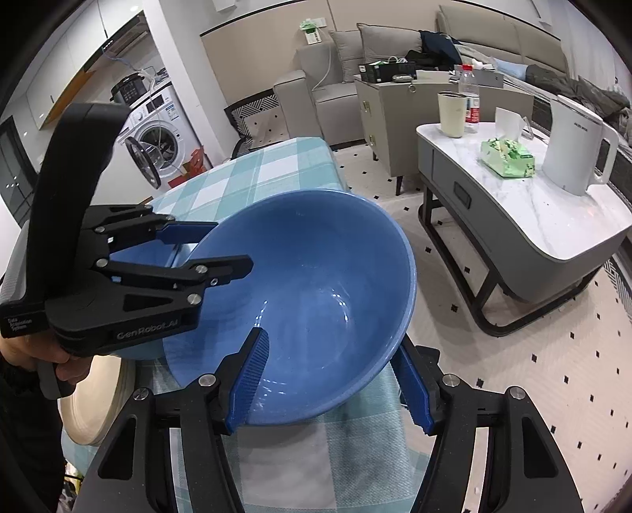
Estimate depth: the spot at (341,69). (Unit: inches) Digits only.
52.7

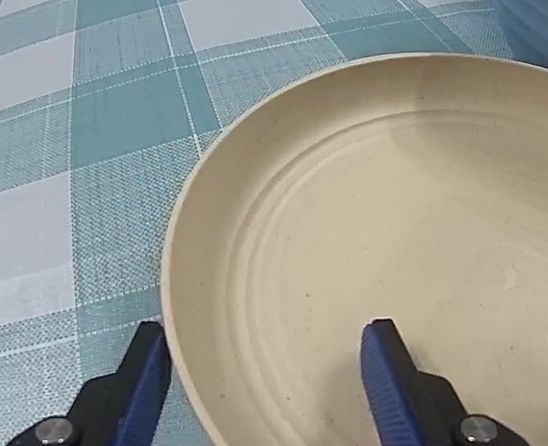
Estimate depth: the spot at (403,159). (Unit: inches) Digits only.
7.3

